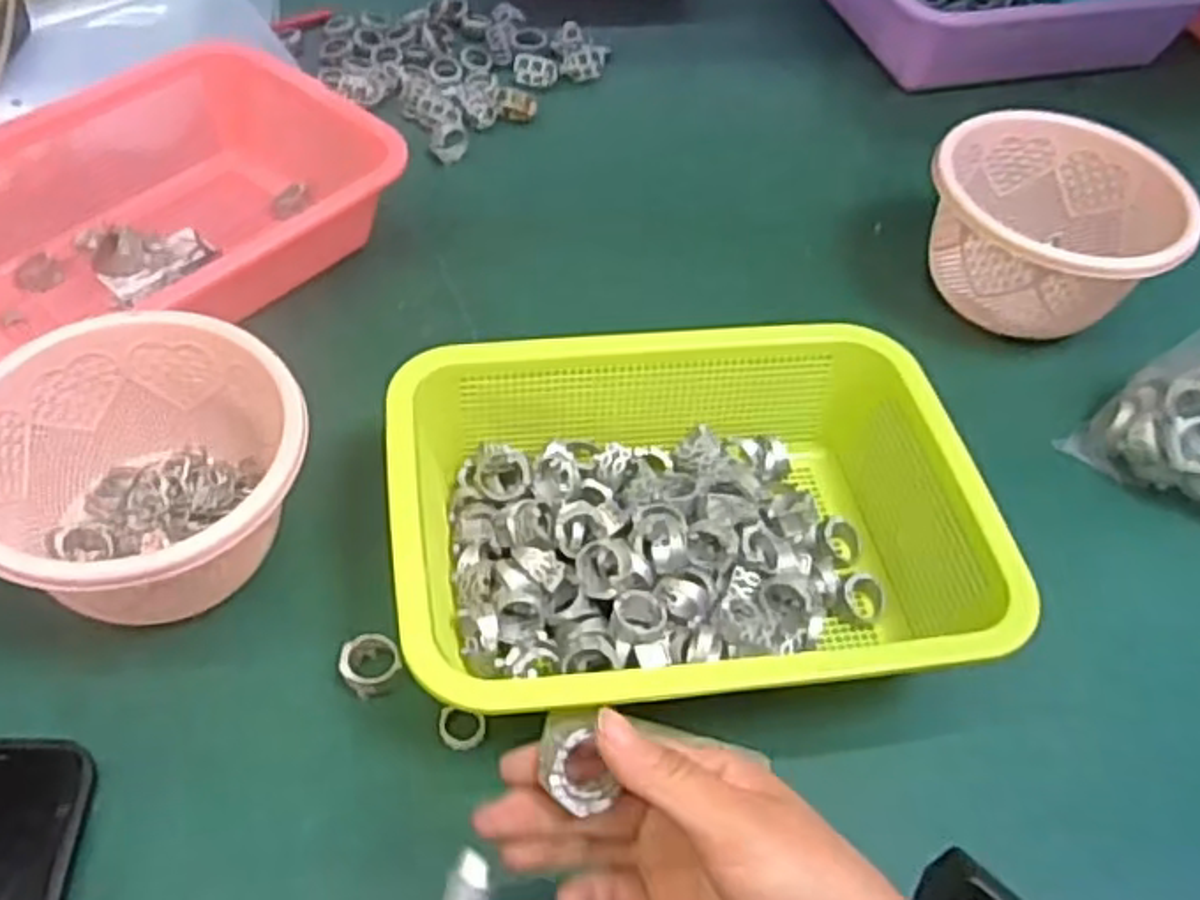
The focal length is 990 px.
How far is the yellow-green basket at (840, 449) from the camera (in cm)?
47.5
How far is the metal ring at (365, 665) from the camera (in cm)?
45.3
